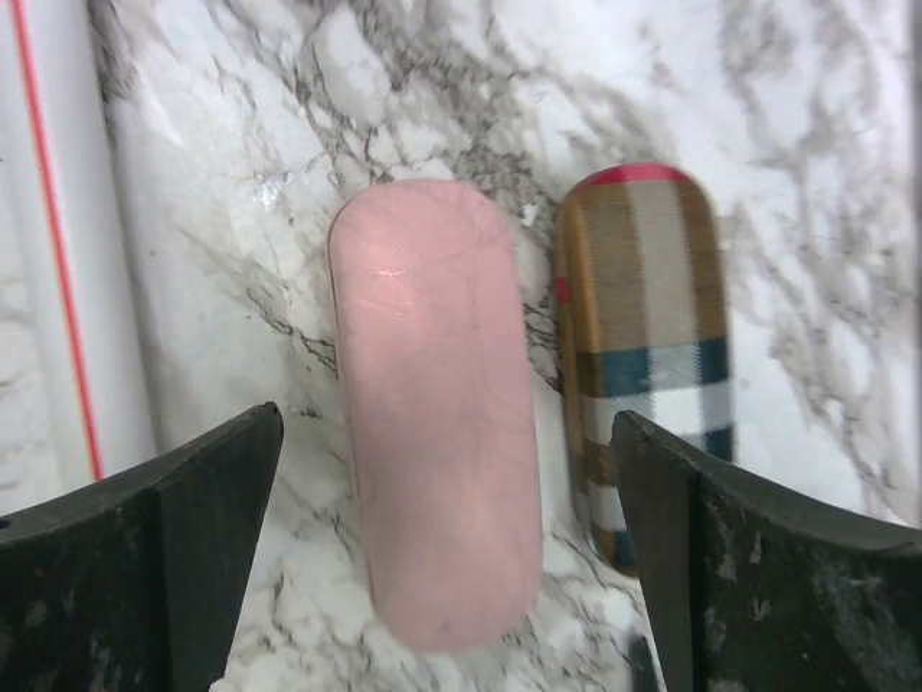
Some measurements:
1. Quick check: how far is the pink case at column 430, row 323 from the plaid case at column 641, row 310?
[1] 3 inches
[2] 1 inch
1
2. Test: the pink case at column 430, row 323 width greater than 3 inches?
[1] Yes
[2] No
2
